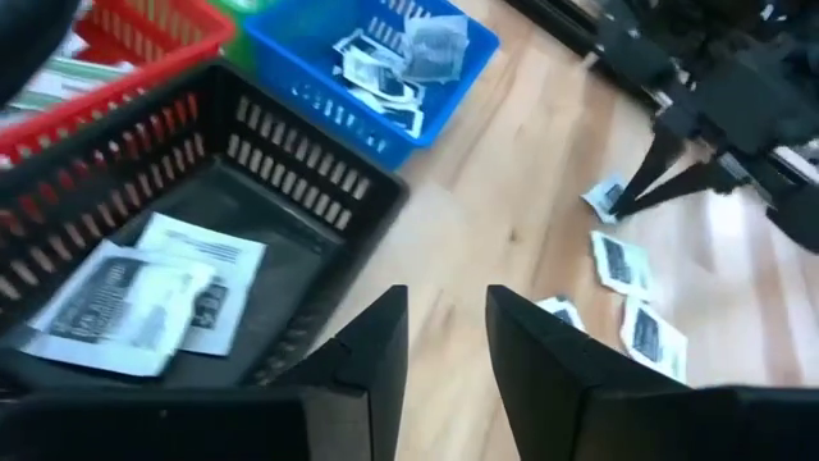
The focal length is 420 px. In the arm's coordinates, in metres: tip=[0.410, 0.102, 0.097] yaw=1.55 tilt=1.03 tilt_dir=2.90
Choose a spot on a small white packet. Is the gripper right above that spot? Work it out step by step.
Small white packet: pixel (655, 343)
Going straight down, the gripper lands at: (355, 405)
Offset right in the picture ≈ 0.211 m
Offset up in the picture ≈ 0.061 m
Picture right, in the arm's axes = (cos(yaw), sin(yaw)) = (cos(1.55), sin(1.55)) = (0.021, 1.000)
Picture up, in the arm's axes = (-sin(yaw), cos(yaw)) = (-1.000, 0.021)
Move = offset right · picture right + offset up · picture up = 0.211 · (0.021, 1.000) + 0.061 · (-1.000, 0.021) = (-0.057, 0.212) m
New position = tip + move = (0.410, 0.102) + (-0.057, 0.212) = (0.353, 0.314) m
Length of the move = √((-0.057)² + 0.212²) = 0.220 m
Lined up (within 0.02 m)? 0.220 ≥ 0.02, so no
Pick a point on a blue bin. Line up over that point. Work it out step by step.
Blue bin: pixel (297, 30)
Going straight down, the gripper lands at: (355, 405)
Offset right in the picture ≈ -0.067 m
Offset up in the picture ≈ 0.198 m
Picture right, in the arm's axes = (cos(yaw), sin(yaw)) = (cos(1.55), sin(1.55)) = (0.021, 1.000)
Picture up, in the arm's axes = (-sin(yaw), cos(yaw)) = (-1.000, 0.021)
Move = offset right · picture right + offset up · picture up = -0.067 · (0.021, 1.000) + 0.198 · (-1.000, 0.021) = (-0.199, -0.063) m
New position = tip + move = (0.410, 0.102) + (-0.199, -0.063) = (0.211, 0.039) m
Length of the move = √((-0.199)² + (-0.063)²) = 0.209 m
Lined up to begin with (within 0.02 m)? 0.209 ≥ 0.02, so no
